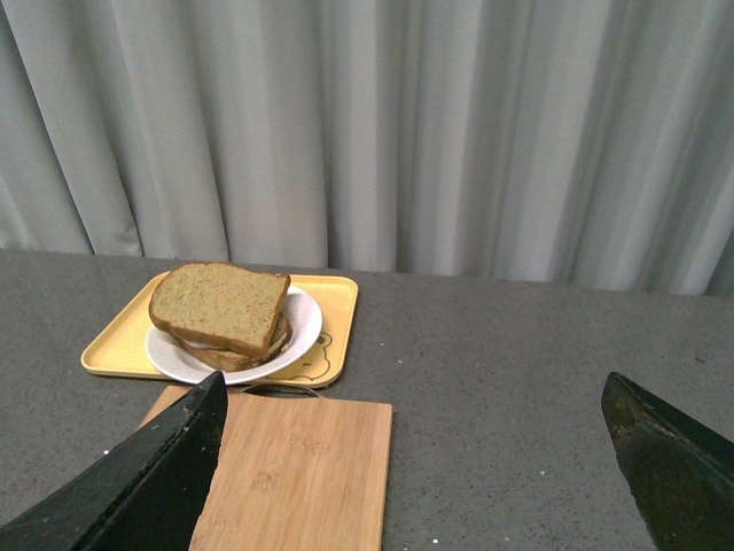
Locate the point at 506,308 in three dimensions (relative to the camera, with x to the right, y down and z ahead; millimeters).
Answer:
(191, 37, 630)

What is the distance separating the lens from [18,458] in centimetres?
42.1

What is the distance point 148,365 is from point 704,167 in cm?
75.4

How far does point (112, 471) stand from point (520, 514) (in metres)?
0.379

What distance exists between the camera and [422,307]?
63.4 cm

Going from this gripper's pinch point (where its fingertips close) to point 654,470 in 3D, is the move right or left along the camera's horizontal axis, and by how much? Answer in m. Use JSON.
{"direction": "right", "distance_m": 0.045}

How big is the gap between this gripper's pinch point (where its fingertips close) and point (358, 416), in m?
0.358

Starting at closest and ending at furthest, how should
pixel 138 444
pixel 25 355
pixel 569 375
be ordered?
pixel 138 444 → pixel 569 375 → pixel 25 355

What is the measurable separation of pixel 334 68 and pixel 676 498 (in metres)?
0.613

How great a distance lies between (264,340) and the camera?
47.9 cm

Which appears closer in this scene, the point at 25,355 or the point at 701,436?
the point at 701,436

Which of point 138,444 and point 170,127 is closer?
point 138,444

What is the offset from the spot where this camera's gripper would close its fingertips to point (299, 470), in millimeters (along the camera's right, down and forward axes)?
(-66, 139, 289)

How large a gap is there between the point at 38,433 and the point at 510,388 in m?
0.483

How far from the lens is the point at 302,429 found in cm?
42.8

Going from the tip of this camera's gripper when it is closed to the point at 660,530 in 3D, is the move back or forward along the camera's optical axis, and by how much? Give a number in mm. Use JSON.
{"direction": "back", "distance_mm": 17}

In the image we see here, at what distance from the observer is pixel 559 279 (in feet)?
2.353

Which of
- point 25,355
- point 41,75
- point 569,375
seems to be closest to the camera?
point 569,375

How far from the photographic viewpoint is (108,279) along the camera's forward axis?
69.7cm

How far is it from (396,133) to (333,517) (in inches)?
18.80

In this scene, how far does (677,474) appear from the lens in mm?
78

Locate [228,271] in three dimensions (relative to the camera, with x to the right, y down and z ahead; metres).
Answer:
(-0.160, -0.011, 0.527)

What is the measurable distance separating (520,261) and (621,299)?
150 mm

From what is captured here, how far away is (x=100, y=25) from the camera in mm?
583

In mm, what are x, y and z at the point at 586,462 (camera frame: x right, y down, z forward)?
(200, 165, 413)

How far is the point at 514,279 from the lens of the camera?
724mm

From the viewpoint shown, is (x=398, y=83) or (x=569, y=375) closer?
(x=569, y=375)
